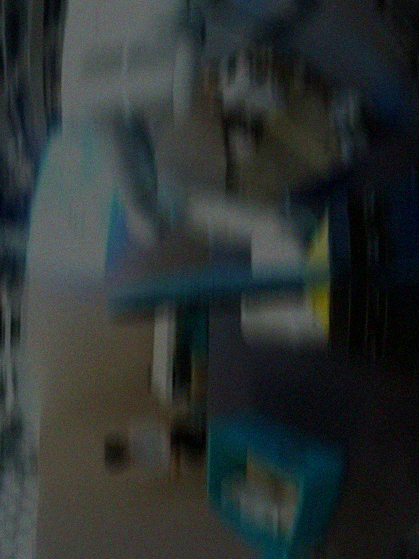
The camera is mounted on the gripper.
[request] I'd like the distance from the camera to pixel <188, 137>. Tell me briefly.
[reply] From where the picture was taken, pixel <188, 137> is about 236 cm away.
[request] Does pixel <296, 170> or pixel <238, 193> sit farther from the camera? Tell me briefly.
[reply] Between pixel <296, 170> and pixel <238, 193>, the object deeper in the scene is pixel <238, 193>.
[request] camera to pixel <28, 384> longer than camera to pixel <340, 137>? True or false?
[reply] True.
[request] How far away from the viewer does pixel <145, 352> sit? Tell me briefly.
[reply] The camera is separated from pixel <145, 352> by 218 cm.
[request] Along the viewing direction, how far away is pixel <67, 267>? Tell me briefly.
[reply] The distance between the lens and pixel <67, 267> is 156 cm.
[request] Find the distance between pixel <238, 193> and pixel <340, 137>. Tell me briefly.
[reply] The 3D distance between pixel <238, 193> and pixel <340, 137> comes to 154 cm.
